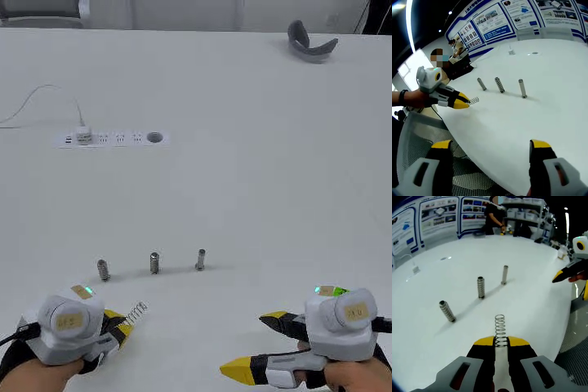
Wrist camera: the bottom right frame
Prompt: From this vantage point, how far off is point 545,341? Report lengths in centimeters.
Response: 13.0 cm

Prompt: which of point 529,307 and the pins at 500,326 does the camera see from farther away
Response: point 529,307

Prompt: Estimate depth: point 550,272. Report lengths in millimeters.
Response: 332 mm

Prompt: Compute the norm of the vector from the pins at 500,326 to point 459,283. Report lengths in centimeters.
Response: 17.4 cm

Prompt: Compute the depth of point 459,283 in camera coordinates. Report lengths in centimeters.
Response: 25.4 cm

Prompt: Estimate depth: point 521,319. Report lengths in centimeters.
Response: 17.1 cm

